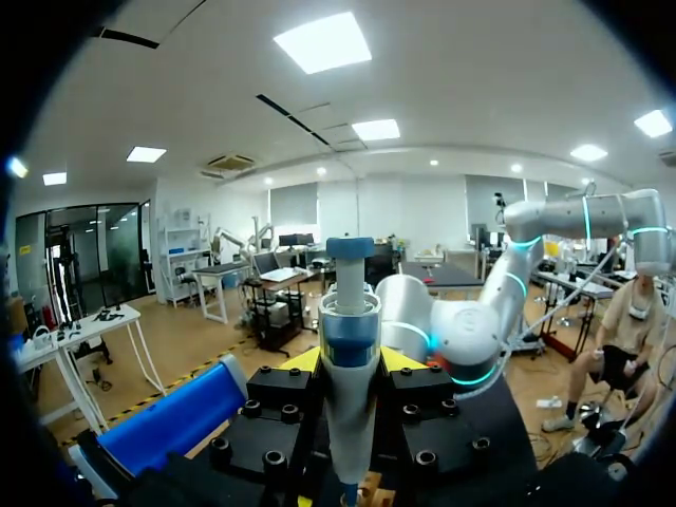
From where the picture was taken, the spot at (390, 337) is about 0.276 m away.
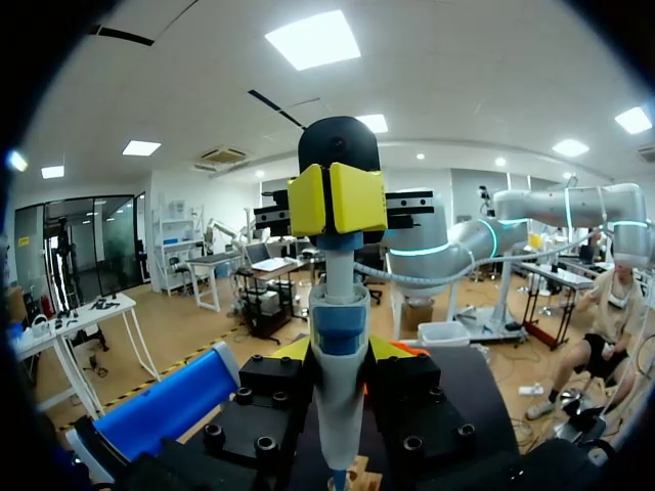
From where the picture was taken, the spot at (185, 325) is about 2.207 m away.
